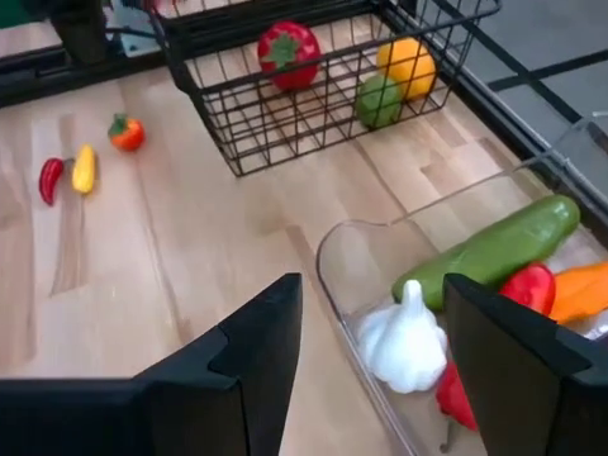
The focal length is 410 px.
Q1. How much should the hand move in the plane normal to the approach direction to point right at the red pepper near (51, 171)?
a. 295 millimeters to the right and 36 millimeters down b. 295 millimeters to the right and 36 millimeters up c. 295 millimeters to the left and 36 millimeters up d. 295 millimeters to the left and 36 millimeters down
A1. d

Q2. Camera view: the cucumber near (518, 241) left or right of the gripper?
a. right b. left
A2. a

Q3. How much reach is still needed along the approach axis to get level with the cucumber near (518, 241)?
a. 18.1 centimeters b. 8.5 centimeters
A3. a

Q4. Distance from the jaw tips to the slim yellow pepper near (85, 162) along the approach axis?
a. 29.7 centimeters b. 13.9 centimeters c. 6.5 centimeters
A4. a

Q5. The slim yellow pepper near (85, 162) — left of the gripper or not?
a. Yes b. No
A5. a

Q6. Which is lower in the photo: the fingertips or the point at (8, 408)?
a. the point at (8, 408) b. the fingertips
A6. a

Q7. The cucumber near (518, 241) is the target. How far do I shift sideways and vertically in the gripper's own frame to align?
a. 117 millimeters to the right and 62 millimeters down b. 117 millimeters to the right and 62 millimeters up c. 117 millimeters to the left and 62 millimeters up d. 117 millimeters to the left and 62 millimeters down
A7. a

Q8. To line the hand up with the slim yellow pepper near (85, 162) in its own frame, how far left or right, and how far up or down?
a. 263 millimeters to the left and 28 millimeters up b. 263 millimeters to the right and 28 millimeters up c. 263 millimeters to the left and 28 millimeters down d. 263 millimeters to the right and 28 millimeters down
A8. c

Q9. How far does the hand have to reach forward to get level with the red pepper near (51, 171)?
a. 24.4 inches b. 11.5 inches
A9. b

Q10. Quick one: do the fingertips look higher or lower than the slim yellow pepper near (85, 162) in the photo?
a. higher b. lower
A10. b

